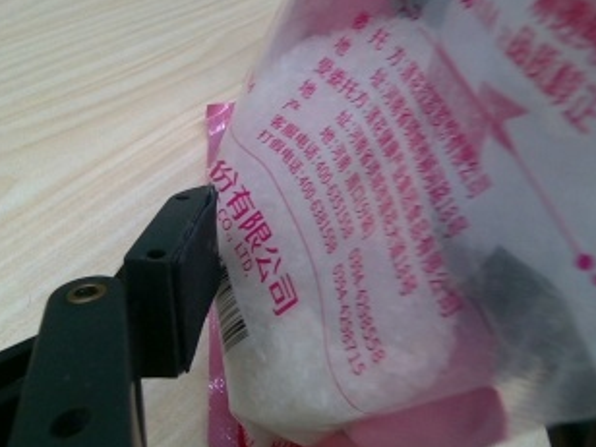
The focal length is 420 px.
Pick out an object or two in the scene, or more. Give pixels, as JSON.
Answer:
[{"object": "bag", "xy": [424, 182]}]

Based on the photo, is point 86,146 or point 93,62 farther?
point 93,62

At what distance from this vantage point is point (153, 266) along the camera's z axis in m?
0.072

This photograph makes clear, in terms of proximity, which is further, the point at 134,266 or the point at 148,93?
the point at 148,93

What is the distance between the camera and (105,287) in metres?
0.071

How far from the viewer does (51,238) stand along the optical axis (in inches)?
5.94

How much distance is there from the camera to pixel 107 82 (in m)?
0.206

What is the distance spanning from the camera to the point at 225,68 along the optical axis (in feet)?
0.750

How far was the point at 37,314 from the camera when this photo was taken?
0.135 meters

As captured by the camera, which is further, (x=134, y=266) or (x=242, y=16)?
(x=242, y=16)

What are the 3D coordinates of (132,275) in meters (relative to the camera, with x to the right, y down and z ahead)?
(-0.029, 0.009, 0.073)

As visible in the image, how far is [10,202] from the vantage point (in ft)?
0.514

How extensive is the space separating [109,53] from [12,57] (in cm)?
4.5

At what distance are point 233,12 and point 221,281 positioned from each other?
228 millimetres

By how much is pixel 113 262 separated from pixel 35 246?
0.092 ft

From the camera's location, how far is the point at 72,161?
173 millimetres

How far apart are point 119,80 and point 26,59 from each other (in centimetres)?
4.7

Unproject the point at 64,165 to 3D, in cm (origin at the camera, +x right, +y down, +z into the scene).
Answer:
(-9.6, -2.4, 17.1)
